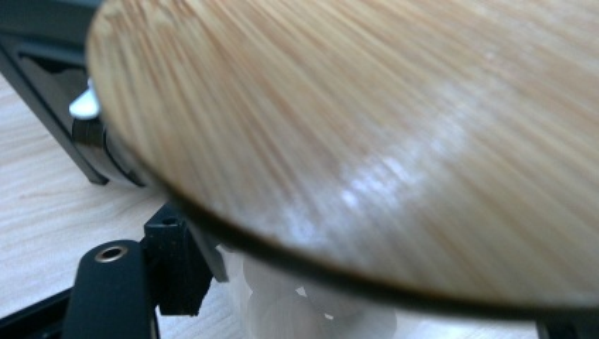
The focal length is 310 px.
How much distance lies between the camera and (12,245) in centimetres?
19.9

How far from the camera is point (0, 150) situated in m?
0.236

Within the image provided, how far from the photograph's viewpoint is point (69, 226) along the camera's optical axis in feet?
0.707

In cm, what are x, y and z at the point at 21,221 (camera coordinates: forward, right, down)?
(20.9, -19.1, 3.5)

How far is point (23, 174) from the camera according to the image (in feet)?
0.750

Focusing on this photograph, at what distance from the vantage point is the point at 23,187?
0.223 metres

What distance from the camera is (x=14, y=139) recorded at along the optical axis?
9.68 inches

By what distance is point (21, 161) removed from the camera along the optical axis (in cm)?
23.5

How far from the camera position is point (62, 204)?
0.224 m

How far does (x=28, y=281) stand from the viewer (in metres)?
0.189

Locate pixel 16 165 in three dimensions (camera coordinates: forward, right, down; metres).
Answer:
(0.231, -0.215, -0.003)
